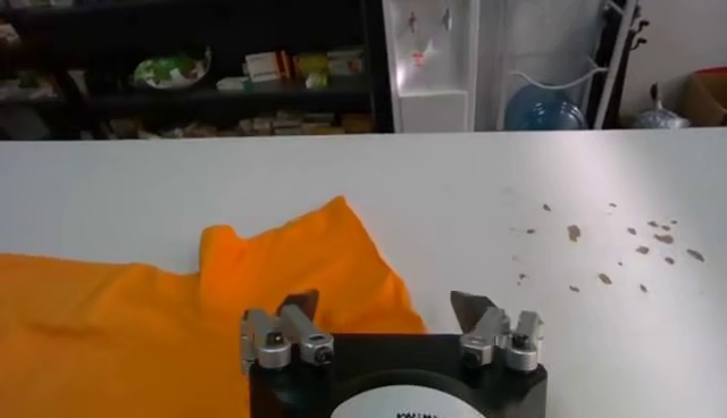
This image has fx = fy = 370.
1. What depth would a depth sensor at the camera report for pixel (x=542, y=25)? Roughly is fine.
I'd estimate 1.4 m.
2. Which has the larger distance to the camera, pixel (x=180, y=192) or pixel (x=259, y=119)?
Farther: pixel (x=259, y=119)
3. Which one is more distant from the lens: pixel (x=200, y=73) or pixel (x=376, y=57)?
Probably pixel (x=200, y=73).
4. Guess how far pixel (x=705, y=86) is from the lens. Roughly is fine.
Pixel (x=705, y=86) sits about 1.4 m away.
5. what depth is pixel (x=183, y=19) at
Roughly is fine.
Around 1.7 m.
6. I'd like to know the distance between pixel (x=705, y=86) and pixel (x=376, y=57). Roughly is fine.
About 1.3 m apart.
